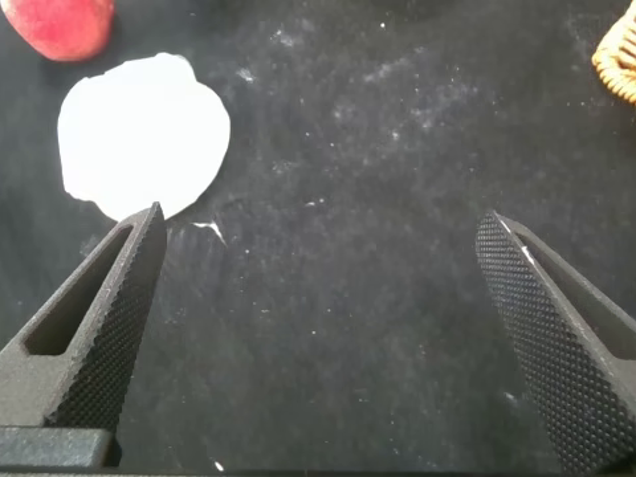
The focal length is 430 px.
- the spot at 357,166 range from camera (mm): 239
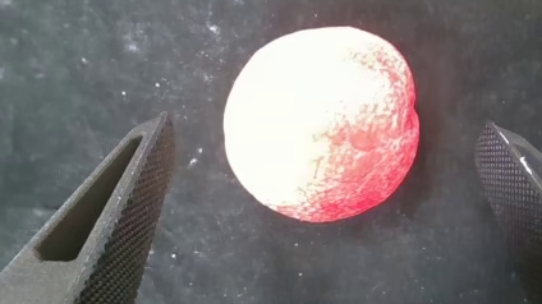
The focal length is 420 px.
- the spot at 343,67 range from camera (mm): 115
